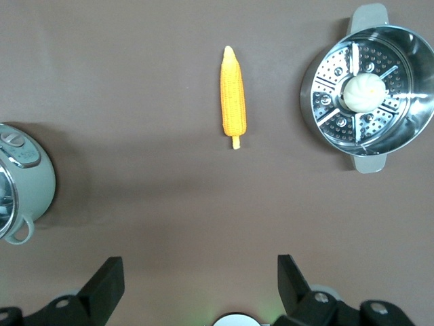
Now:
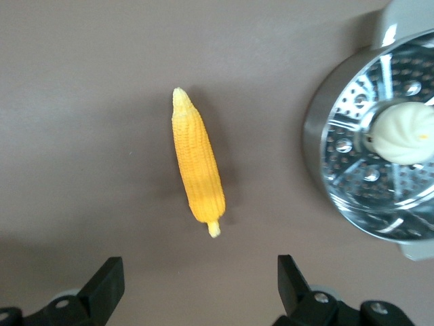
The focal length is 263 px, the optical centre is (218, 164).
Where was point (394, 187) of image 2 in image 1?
[355, 133]
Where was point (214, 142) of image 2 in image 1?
[244, 87]
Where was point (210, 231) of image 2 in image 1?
[233, 144]
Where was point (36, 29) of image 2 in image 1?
out of view
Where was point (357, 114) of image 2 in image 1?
[335, 80]
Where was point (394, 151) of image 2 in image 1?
[355, 101]
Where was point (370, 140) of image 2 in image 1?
[342, 98]
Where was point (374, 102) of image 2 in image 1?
[346, 73]
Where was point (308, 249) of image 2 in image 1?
[296, 172]
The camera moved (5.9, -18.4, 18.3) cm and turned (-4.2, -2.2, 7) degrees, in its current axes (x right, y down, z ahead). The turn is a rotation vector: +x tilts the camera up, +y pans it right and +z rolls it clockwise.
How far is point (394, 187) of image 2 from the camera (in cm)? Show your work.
Match in image 1: (355, 133)
Lens distortion: small
With the camera's turn undone = (355, 133) rotated by (4.2, 2.2, -7) degrees = (364, 95)
Parallax in y = 95 - 187 = -92 px
Pixels from centre = 95 - 164 = -69 px
Depth = (focal length × move down - pixels from centre × move ahead) / parallax = (263 × (-18.4) - (-69) × 18.3) / (-92) = (-4839.2 - (-1262.7)) / (-92) = -3576.5 / (-92) = 38.9 cm
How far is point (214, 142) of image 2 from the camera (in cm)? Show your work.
Match in image 1: (244, 87)
Lens distortion: small
With the camera's turn undone = (244, 87) rotated by (4.2, 2.2, -7) degrees = (244, 62)
Parallax in y = 62 - 142 = -80 px
Pixels from centre = 62 - 164 = -102 px
Depth = (focal length × move down - pixels from centre × move ahead) / parallax = (263 × (-18.4) - (-102) × 18.3) / (-80) = (-4839.2 - (-1866.6)) / (-80) = -2972.6 / (-80) = 37.2 cm
